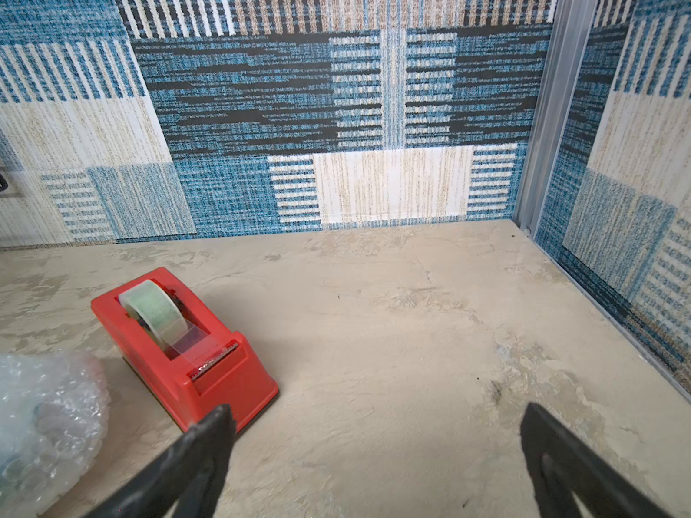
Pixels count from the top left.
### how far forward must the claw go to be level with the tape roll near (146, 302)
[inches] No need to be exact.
5 inches.

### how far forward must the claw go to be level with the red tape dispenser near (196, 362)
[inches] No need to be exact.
3 inches.

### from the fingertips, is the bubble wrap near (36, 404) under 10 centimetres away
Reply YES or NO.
NO.

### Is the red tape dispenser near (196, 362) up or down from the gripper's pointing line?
Down.

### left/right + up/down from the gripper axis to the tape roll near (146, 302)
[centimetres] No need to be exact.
17 centimetres left, 4 centimetres down.

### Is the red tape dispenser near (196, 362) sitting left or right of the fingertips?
Left.

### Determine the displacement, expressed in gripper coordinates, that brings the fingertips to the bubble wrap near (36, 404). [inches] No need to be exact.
7 inches left, 2 inches down, 2 inches forward.

